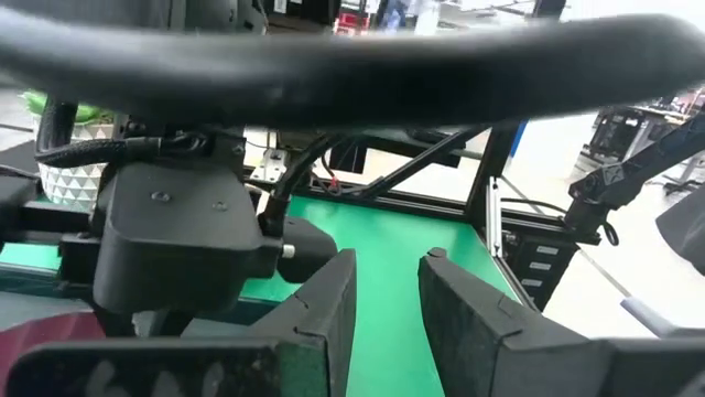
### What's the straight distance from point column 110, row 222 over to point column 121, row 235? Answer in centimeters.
A string stretched from point column 110, row 222 to point column 121, row 235 would measure 0.8 centimeters.

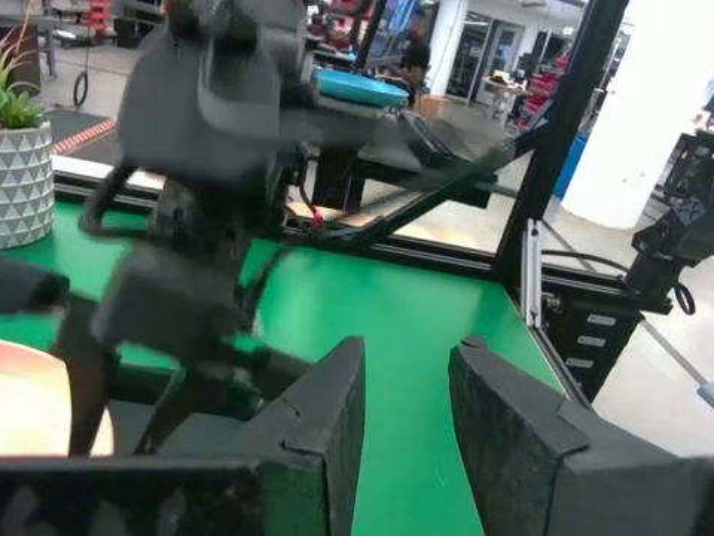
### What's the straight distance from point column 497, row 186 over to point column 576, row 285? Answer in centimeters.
A string stretched from point column 497, row 186 to point column 576, row 285 would measure 36.4 centimeters.

